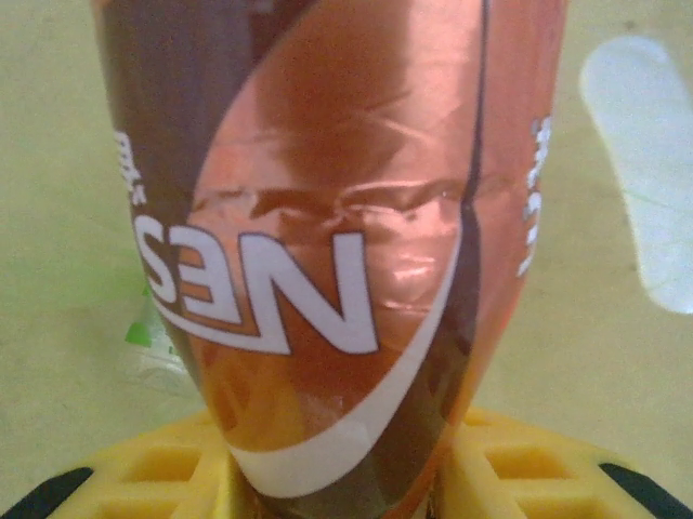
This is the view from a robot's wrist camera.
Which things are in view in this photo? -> A shiny brown and copper drink container, yellow gripper fingers with black parts, a long white object, and a clear item with a bit of green, on a pale yellow-green surface.
Depth of the brown bottle @ (335, 270) from the viewer? -> 1.9 inches
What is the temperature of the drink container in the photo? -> The photo can't show how warm or cold it is, so I can't tell.
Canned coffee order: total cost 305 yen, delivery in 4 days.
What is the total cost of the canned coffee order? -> 305 yen
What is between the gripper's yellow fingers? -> a brown and copper drink container
